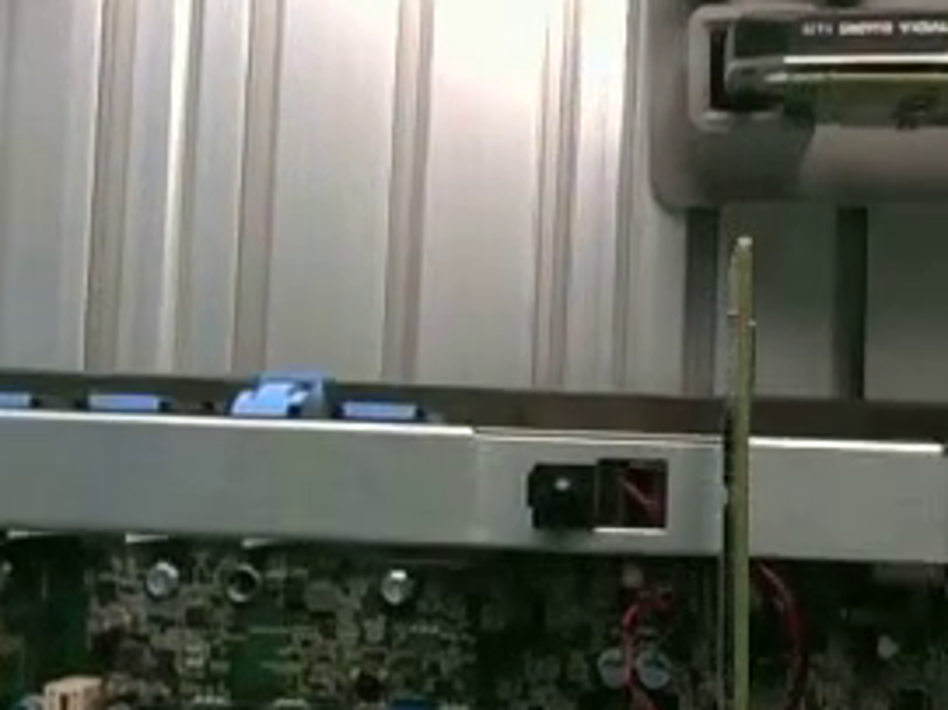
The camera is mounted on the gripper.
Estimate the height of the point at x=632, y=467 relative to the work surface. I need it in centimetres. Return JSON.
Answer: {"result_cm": 16.7}
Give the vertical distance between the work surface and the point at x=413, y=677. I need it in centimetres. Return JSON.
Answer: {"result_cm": 1.5}
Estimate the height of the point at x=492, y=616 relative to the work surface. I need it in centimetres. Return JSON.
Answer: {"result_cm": 1.6}
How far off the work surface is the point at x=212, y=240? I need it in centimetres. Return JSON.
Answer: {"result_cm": 0.0}
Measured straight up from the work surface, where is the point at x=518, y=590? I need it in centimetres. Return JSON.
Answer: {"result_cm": 1.6}
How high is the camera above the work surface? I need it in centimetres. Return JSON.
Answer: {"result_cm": 36.4}
